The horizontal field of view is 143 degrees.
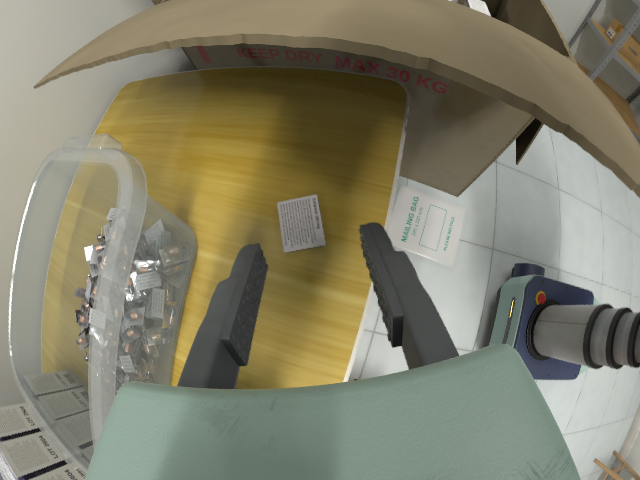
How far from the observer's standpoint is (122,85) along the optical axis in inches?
13.50

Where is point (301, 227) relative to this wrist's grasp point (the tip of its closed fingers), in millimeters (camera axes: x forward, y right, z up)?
(86, -12, 9)

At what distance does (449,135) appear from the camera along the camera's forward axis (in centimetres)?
34.4

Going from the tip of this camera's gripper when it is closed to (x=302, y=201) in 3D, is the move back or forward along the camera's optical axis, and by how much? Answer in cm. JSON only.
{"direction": "forward", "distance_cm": 9.1}

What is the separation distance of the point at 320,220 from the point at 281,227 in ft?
0.114

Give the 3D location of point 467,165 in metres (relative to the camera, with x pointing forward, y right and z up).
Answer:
(0.392, 0.262, 0.132)

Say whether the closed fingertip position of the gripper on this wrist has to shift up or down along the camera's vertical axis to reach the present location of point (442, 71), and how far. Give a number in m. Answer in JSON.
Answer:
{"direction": "up", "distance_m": 0.046}

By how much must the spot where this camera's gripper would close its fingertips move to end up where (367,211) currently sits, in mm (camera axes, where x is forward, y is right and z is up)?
(85, 46, 23)

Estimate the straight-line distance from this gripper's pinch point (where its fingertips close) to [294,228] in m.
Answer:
0.089

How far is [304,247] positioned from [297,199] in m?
0.044

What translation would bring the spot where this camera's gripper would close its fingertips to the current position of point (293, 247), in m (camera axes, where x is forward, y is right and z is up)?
(0.084, -0.018, -0.008)

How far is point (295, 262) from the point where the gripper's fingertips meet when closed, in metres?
0.087

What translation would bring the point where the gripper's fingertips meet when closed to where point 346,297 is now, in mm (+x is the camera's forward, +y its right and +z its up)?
(73, 26, -49)

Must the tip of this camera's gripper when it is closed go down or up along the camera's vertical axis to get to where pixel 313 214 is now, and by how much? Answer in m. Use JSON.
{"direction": "up", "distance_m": 0.021}

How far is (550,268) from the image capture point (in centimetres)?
80.1

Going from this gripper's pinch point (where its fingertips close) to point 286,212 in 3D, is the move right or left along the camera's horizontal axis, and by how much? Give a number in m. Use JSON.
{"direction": "left", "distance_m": 0.025}

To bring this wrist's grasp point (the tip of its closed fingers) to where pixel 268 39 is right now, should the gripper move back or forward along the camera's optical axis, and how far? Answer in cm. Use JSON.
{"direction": "back", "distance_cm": 7.0}

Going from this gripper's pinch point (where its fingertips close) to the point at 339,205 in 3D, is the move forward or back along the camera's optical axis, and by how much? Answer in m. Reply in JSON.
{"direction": "forward", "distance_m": 0.089}

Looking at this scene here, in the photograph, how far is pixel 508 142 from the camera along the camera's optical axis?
11.36 inches
